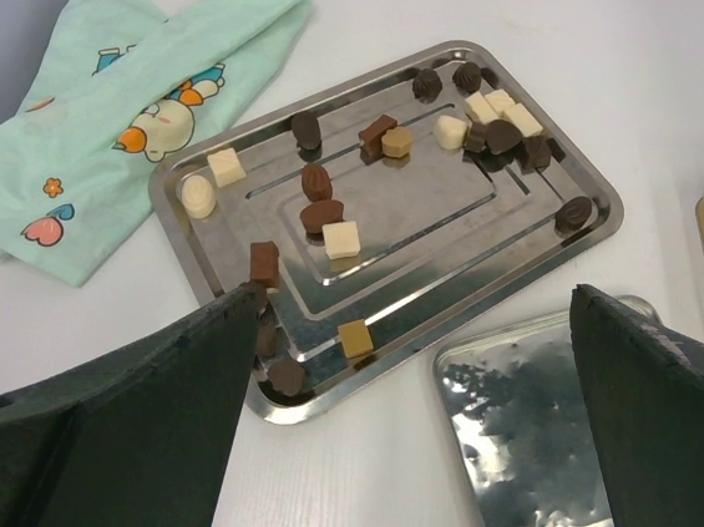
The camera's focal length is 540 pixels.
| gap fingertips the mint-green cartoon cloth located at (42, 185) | 41 cm |
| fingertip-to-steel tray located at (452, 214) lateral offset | right by 3 cm |
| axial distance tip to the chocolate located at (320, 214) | 21 cm |
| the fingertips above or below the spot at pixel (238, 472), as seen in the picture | above |
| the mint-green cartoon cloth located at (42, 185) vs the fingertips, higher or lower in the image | higher |
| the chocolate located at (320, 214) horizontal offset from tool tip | left by 8 cm |
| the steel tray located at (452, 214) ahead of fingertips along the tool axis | 22 cm |
